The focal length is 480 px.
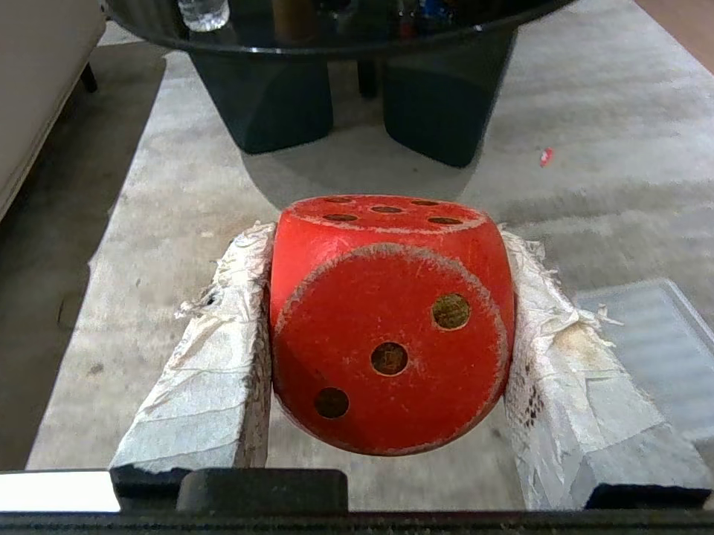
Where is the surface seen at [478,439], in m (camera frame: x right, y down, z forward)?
(0.178, 0.254, 0.708)

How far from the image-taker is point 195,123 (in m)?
1.299

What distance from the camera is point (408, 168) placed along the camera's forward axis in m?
1.114

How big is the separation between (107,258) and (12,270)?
0.685ft

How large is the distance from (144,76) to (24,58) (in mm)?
532

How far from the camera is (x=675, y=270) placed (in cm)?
88.3

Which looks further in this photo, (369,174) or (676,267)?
(369,174)

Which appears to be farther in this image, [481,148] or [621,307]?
[481,148]

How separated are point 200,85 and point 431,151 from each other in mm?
776

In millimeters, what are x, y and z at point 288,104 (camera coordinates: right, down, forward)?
(-158, -375, 1095)

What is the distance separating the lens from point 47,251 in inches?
40.22

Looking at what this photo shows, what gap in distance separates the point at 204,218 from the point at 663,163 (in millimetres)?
1026

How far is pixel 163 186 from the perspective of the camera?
3.719 ft

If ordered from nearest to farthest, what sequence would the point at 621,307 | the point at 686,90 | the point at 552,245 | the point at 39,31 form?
1. the point at 621,307
2. the point at 552,245
3. the point at 39,31
4. the point at 686,90

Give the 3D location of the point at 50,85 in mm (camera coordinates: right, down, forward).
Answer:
(-707, -421, 1068)

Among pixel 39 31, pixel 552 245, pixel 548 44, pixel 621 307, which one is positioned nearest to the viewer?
pixel 621 307

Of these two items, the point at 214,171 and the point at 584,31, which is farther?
the point at 584,31

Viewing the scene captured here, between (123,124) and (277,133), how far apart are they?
504 millimetres

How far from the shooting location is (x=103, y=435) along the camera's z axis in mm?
750

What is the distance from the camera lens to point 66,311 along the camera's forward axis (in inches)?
36.01

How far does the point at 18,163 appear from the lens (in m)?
0.943

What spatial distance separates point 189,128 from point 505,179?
2.750 ft

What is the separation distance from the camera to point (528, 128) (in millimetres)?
1181
